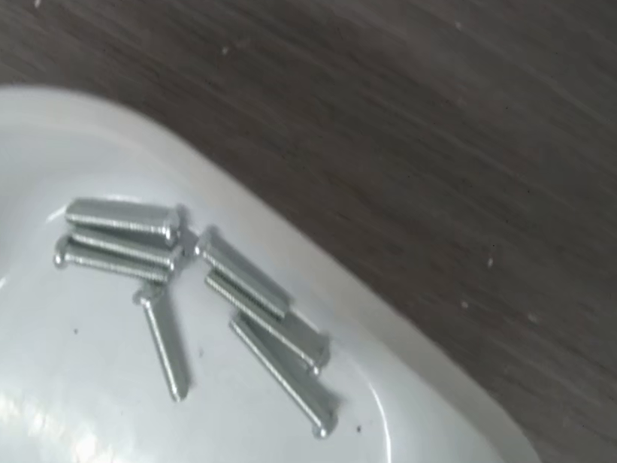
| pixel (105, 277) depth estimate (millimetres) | 145 |
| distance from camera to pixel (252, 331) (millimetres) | 150 |
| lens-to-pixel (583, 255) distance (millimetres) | 161 |
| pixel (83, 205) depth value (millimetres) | 143 |
